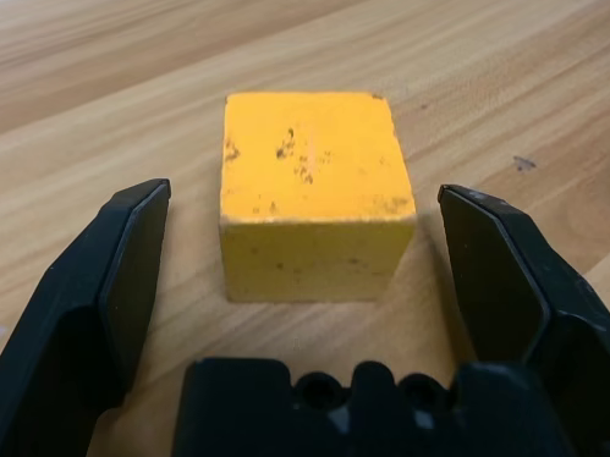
Operator: Would you mind estimating how wide the yellow block is? Report lengths in inches.
Robot: 1.5
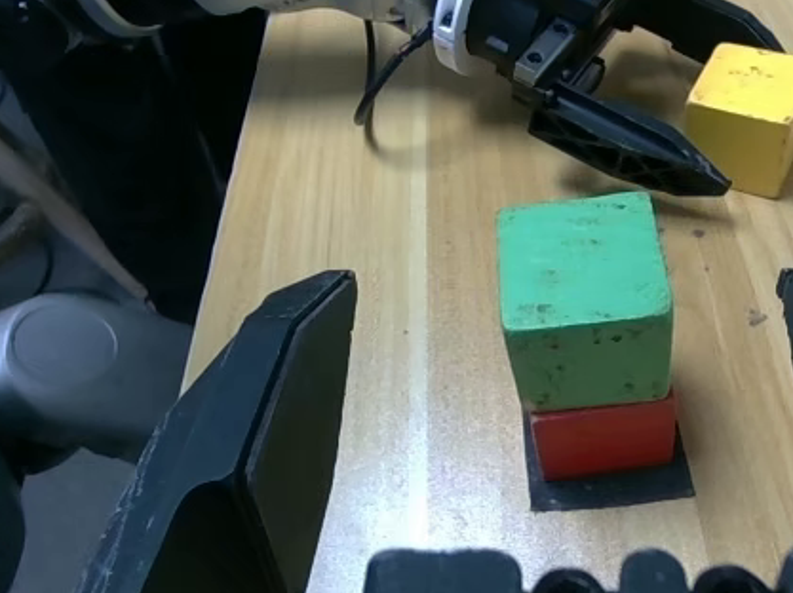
Operator: Would you mind estimating how wide the green block at (586,297) is? Report lengths in inches.
Robot: 1.5
